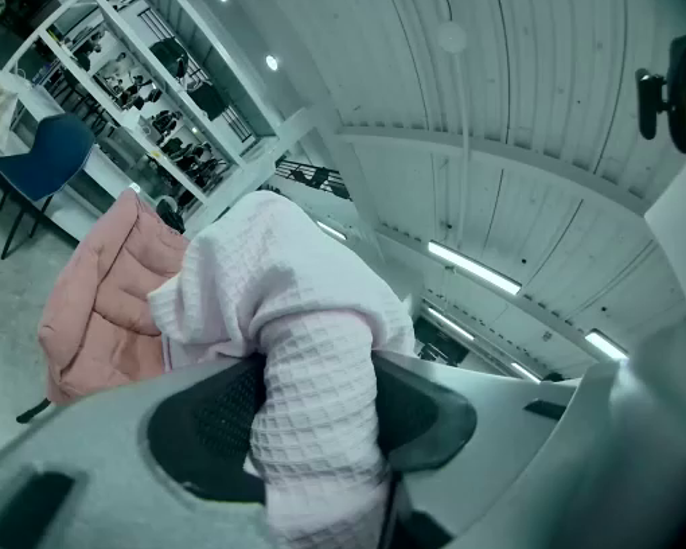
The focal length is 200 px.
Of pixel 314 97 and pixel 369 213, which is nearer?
pixel 314 97

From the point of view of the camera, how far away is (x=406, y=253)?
368.3 centimetres

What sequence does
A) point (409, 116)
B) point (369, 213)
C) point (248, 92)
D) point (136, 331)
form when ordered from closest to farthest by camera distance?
point (136, 331), point (248, 92), point (409, 116), point (369, 213)

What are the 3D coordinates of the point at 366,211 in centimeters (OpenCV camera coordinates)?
(39.8, -101.4, 322.3)

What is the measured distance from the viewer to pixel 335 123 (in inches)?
79.92

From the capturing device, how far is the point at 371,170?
8.318 ft

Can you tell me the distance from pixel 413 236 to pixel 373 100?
6.898ft

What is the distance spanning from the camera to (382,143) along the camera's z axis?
178.1 cm

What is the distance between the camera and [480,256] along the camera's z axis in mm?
2430

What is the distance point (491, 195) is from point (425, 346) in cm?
463.3

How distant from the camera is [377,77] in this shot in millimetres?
1300

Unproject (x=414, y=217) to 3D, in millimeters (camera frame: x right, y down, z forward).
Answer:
(1034, -792, 2778)

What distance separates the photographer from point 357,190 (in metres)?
2.867

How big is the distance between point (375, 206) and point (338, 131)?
1.417 metres

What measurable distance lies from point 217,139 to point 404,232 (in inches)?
115.40

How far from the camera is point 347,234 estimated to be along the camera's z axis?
4.762 m
